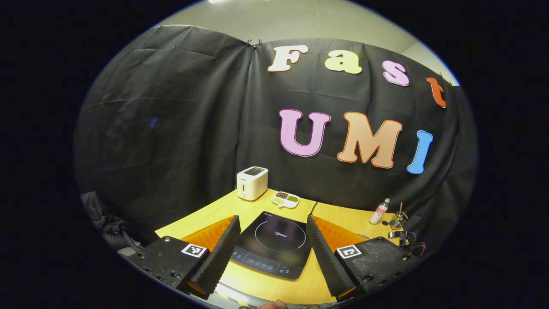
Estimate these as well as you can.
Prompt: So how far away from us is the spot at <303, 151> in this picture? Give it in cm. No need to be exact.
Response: 77 centimeters

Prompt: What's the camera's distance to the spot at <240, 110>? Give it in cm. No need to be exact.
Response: 87 centimeters

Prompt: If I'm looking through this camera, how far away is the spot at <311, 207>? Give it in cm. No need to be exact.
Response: 75 centimeters

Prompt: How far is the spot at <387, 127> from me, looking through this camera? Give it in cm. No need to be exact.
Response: 53 centimeters

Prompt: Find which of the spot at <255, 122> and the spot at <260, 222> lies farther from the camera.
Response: The spot at <255, 122>

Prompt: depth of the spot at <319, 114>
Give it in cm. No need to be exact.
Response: 68 centimeters

